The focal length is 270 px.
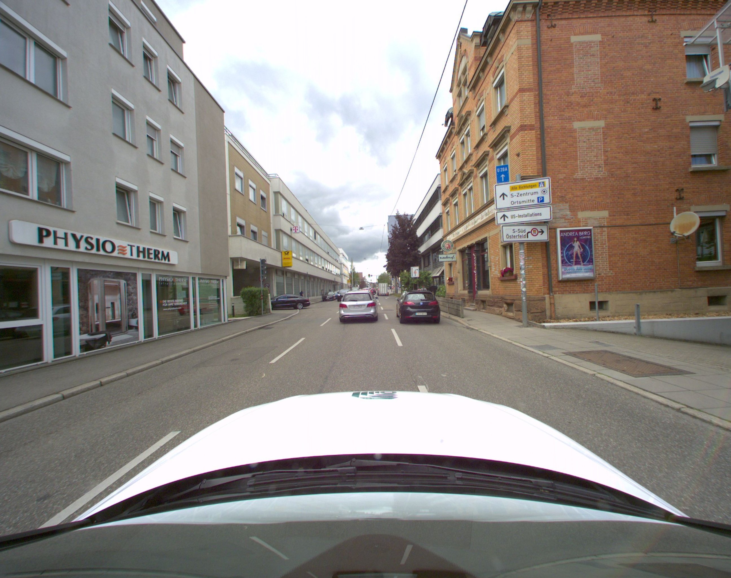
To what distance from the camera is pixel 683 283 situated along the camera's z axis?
9983 millimetres

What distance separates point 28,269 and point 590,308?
58.9ft

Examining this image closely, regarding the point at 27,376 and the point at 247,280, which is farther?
the point at 247,280

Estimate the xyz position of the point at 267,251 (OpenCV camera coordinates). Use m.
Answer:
(-9.32, -3.24, 24.77)

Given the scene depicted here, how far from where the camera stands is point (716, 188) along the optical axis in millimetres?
9984

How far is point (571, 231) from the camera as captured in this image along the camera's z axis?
986cm

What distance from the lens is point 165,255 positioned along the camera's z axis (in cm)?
1043

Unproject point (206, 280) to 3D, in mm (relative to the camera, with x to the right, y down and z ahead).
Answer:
(-8030, -329, 13330)

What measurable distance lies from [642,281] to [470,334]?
704cm

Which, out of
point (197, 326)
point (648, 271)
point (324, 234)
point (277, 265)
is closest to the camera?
point (648, 271)

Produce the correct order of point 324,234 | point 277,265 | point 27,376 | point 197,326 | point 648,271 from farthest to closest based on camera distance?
point 324,234
point 277,265
point 197,326
point 648,271
point 27,376

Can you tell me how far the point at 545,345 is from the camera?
21.9 feet

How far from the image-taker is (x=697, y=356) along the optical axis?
5.30 meters

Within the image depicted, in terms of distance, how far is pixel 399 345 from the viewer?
7408mm

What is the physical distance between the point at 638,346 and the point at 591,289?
4.37 metres

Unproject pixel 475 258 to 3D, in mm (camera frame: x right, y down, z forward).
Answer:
(5966, -1630, 15602)

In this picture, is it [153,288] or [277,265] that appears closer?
[153,288]

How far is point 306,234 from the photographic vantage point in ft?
137

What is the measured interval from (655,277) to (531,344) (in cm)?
720

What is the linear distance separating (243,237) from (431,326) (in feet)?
51.9

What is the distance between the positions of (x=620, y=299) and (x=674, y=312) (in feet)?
6.35

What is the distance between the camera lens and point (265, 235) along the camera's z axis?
2690 cm

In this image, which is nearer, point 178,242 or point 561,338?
point 561,338
